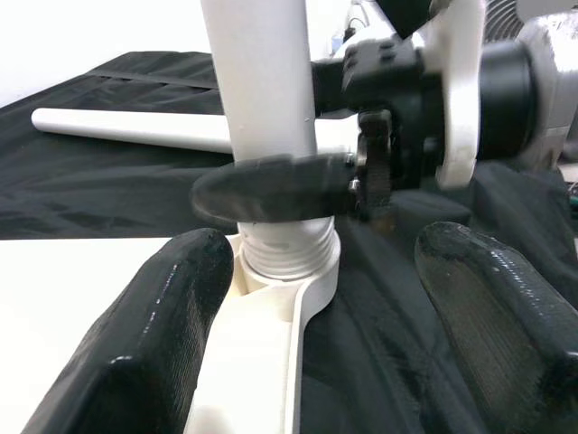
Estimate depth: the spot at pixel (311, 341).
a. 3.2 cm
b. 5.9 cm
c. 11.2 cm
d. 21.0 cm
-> d.
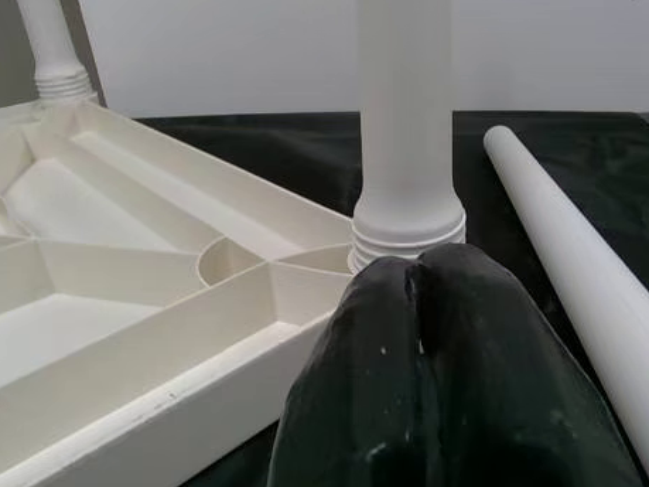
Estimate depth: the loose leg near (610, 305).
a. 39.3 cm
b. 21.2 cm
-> b.
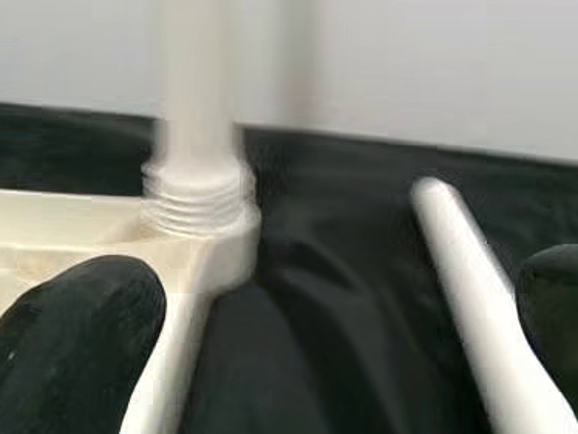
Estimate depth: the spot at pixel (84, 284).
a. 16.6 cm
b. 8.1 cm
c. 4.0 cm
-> b.
